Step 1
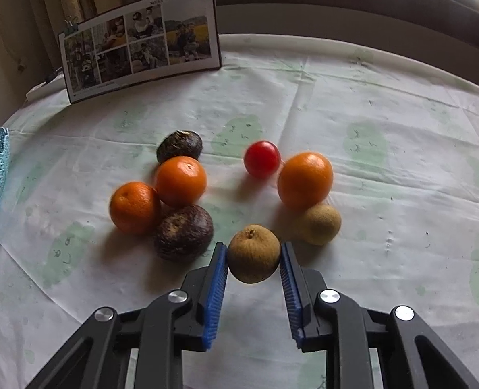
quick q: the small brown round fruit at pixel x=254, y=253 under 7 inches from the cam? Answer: yes
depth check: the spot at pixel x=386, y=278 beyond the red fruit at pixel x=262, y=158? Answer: no
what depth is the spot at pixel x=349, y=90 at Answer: ~10.7 inches
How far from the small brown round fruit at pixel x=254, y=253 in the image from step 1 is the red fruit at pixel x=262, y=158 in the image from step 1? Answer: ~3.6 inches
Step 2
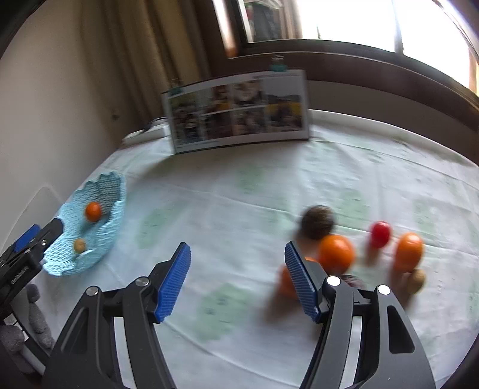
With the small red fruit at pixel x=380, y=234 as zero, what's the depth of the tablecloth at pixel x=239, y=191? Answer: ~4.5 inches
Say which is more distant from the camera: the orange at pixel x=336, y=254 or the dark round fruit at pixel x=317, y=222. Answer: the dark round fruit
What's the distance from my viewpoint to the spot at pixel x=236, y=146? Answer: ~14.1 inches
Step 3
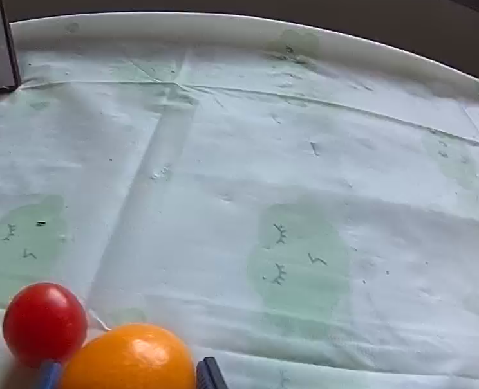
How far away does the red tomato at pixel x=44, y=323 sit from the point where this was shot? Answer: ~4.2 inches
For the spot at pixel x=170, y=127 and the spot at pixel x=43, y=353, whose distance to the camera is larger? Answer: the spot at pixel x=170, y=127
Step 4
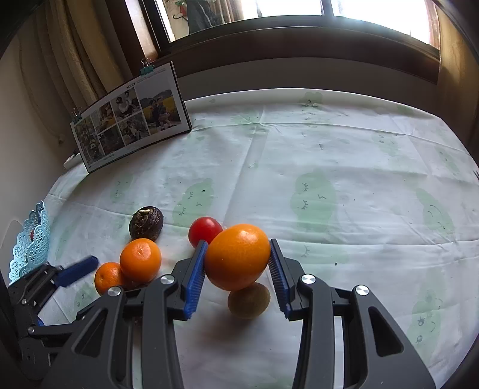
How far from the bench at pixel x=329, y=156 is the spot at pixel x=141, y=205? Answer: ~9.4 inches
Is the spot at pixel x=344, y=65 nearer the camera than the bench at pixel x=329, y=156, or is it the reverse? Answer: the bench at pixel x=329, y=156
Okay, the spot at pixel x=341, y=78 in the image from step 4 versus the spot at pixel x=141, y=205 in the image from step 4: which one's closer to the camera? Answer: the spot at pixel x=141, y=205 in the image from step 4
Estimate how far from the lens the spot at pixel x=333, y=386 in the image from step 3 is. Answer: ~4.8 inches
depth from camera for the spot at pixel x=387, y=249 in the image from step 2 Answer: ~5.8 inches
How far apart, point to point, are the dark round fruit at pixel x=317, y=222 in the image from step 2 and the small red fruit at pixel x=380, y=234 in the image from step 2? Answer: ~2.9 inches
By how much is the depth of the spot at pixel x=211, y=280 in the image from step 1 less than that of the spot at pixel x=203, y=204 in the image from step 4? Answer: 4.1 inches
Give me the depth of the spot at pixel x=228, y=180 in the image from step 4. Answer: ~8.0 inches
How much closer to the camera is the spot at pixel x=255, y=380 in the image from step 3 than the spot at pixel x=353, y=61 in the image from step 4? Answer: 10.3 inches
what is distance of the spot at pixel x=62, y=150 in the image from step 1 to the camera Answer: ~10.4 inches
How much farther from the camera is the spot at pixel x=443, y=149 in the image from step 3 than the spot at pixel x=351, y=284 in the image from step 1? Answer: 4.7 inches
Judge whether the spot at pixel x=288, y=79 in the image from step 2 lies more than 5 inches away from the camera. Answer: yes
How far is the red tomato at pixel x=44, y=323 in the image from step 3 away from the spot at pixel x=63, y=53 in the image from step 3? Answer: ~11.2 inches
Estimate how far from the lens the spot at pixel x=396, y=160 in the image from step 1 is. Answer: ~7.5 inches
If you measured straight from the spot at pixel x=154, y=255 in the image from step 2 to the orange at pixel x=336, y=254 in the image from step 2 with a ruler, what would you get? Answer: ~8.1 inches
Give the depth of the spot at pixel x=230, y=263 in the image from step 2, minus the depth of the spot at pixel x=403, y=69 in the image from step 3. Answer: -6.0 inches
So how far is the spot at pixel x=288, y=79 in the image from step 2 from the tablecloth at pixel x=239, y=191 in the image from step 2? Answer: ~9.1 inches
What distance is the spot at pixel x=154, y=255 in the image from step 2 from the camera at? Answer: ~8.1 inches
